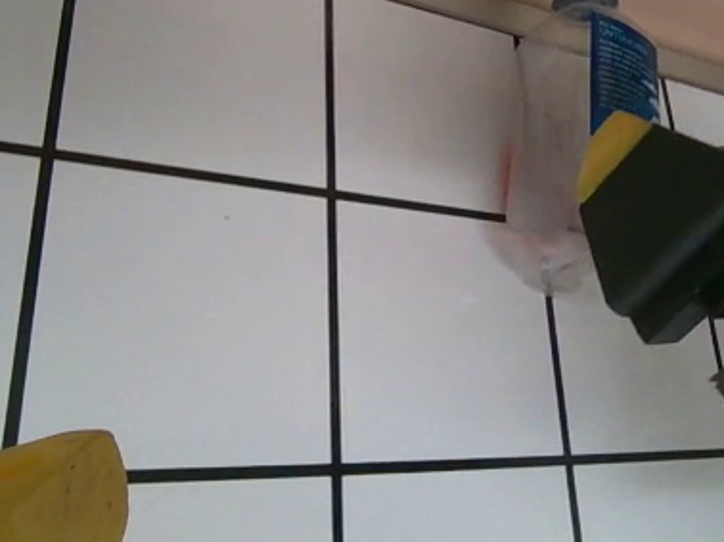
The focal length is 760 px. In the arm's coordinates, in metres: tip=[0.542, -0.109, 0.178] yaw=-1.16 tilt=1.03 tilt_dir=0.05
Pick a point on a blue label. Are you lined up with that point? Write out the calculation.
Blue label: at (623, 54)
Where the gripper would land if it went straight down: (145, 528)
Offset right in the image ≈ 0.151 m
Offset up in the image ≈ 0.183 m
Image right, in the arm's axes = (cos(yaw), sin(yaw)) = (cos(-1.16), sin(-1.16)) = (0.399, -0.917)
Image up, in the arm's axes = (-sin(yaw), cos(yaw)) = (0.917, 0.399)
Move = offset right × image right + offset up × image up = 0.151 × (0.399, -0.917) + 0.183 × (0.917, 0.399) = (0.228, -0.065) m
Goal = tip + move = (0.542, -0.109) + (0.228, -0.065) = (0.770, -0.174) m
Length of the move = √(0.228² + (-0.065)²) = 0.237 m
Lined up (within 0.02 m)? 0.237 ≥ 0.02, so no
